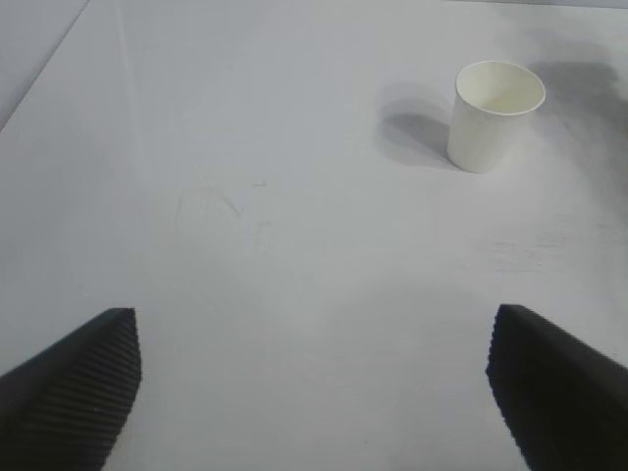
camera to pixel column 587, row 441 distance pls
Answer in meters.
approx. 0.086 m

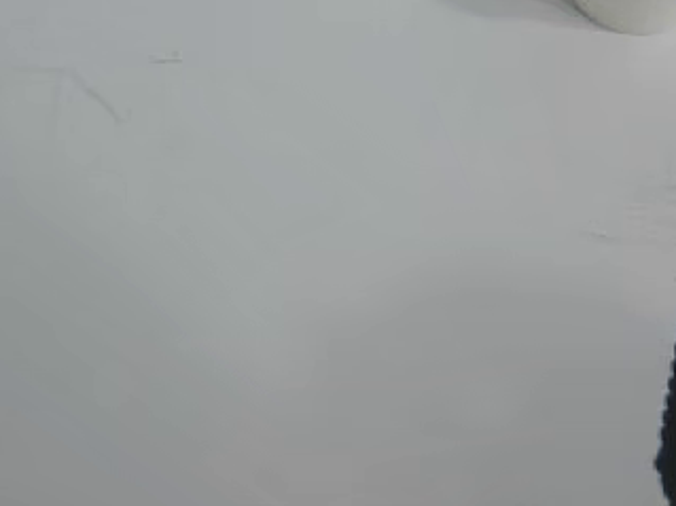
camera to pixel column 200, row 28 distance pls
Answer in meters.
approx. 0.483 m

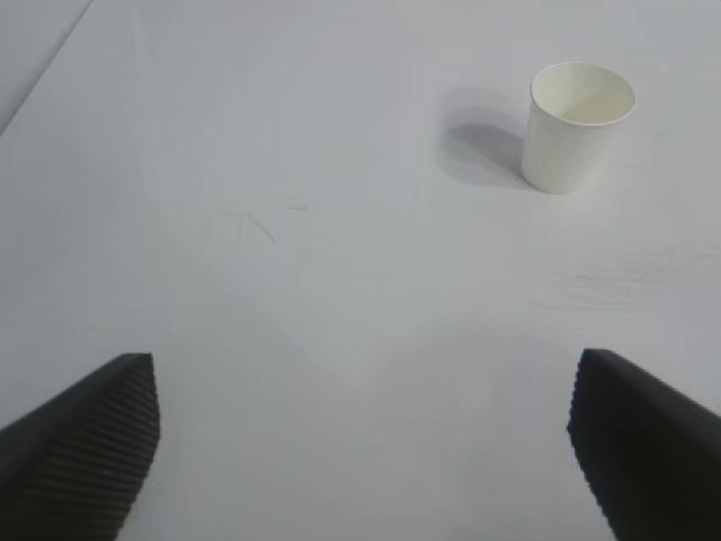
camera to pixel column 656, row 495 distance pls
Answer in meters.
approx. 0.095 m

